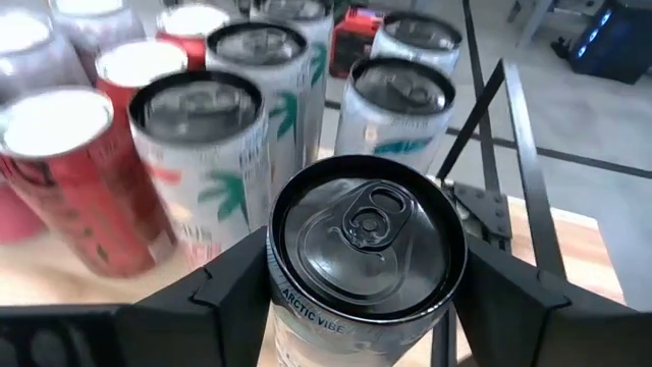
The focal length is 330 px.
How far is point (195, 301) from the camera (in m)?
0.06
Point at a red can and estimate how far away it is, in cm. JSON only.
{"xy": [71, 167], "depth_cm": 16.3}
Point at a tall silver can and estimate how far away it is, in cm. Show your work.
Position in the image: (420, 39)
Edges: (378, 31), (458, 50)
Span in pixels = sqrt((458 - 378)^2 + (50 - 31)^2) = 82 px
Actual span ≈ 5.1 cm
Depth = focal length * actual span / span in pixels = 330 * 5.1 / 82 = 20.5 cm
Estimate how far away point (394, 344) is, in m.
0.08
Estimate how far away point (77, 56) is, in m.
0.26
